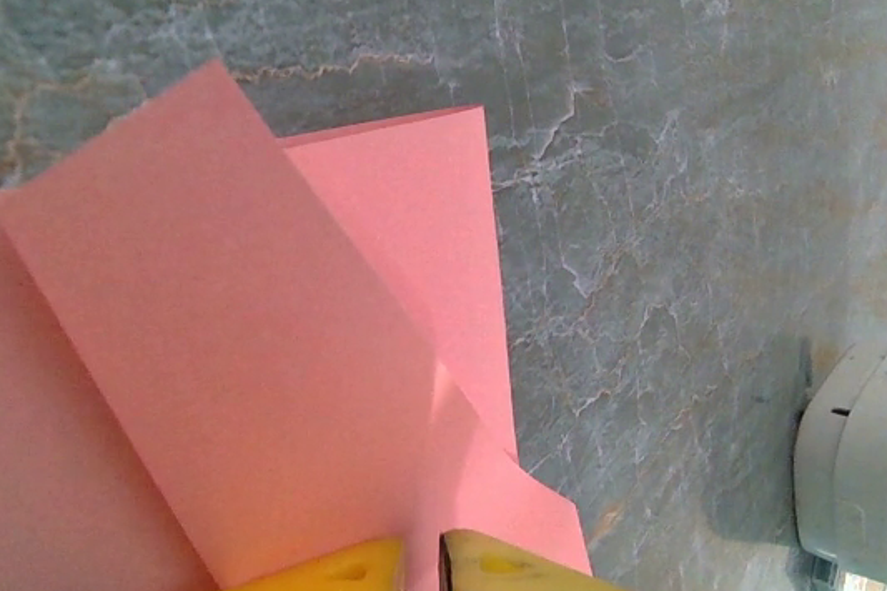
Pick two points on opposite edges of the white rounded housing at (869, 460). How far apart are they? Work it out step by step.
Actual size ≈ 10.1 cm
Edges: (869, 343), (869, 578)
Size in the image = 578 - 343 = 235 px
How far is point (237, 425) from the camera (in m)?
0.073
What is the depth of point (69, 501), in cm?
6.7
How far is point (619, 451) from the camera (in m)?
0.157
